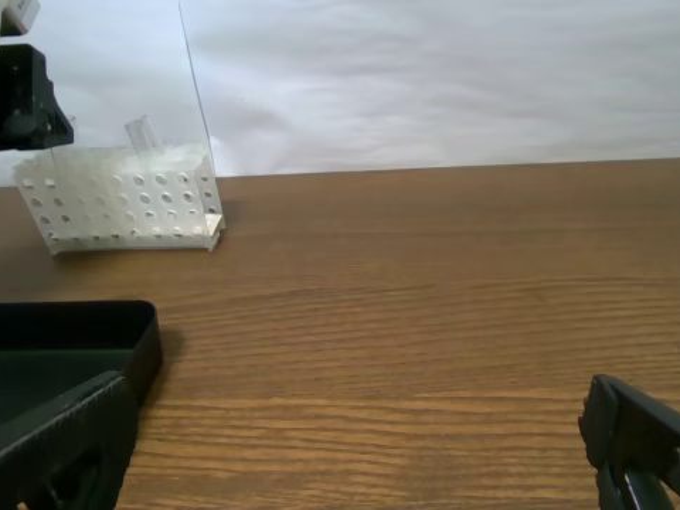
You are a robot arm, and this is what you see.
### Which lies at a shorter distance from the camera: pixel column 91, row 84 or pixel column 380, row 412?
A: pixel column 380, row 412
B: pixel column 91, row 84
A

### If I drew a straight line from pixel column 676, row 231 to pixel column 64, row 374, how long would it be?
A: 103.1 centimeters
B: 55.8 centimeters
B

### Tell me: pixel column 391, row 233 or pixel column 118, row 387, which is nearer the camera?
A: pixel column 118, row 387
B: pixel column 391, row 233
A

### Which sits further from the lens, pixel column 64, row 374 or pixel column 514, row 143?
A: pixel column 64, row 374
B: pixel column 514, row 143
B

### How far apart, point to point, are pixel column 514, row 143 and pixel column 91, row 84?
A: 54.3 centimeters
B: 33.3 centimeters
A

